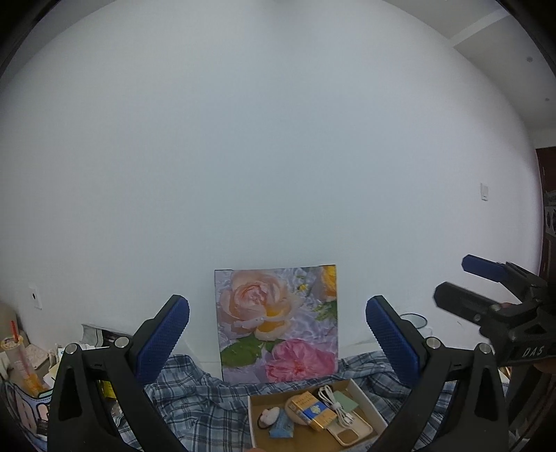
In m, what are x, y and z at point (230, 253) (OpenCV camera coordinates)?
(-0.119, 0.047, 0.528)

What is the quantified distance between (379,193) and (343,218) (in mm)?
155

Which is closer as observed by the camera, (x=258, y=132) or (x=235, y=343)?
(x=235, y=343)

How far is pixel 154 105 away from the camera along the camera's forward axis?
47.4 centimetres

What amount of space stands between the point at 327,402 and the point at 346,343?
292 millimetres

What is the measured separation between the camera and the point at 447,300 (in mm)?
108

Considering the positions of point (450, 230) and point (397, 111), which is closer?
point (397, 111)

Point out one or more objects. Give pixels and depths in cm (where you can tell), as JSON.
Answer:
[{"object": "beige phone case", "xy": [349, 431]}, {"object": "white fluffy hair tie", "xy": [269, 414]}, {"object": "white wall", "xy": [278, 139], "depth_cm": 53.9}]

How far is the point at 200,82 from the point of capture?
0.493 m

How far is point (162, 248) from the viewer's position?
498 millimetres

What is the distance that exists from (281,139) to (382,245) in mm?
431

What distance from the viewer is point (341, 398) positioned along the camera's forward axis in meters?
0.349

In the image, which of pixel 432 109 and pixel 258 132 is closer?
pixel 258 132

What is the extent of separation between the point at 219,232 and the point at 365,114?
1.918 ft

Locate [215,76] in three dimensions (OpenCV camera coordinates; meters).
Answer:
(-0.191, -0.479, 0.499)

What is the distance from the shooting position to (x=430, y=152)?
0.637 metres

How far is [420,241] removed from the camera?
63.2 cm

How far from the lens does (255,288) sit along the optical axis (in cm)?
49.7
